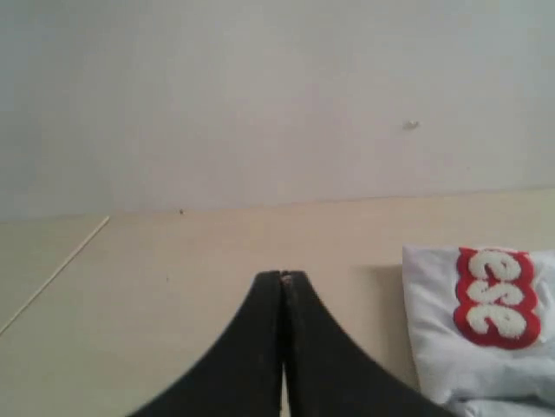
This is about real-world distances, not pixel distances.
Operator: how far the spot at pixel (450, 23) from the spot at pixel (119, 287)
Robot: Roughly 0.564 m in a straight line.
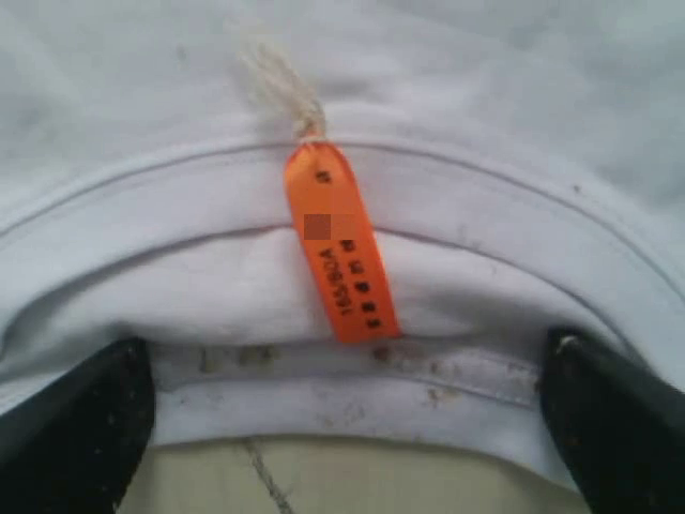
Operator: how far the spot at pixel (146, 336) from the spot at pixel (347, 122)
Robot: Roughly 0.063 m in a straight line.
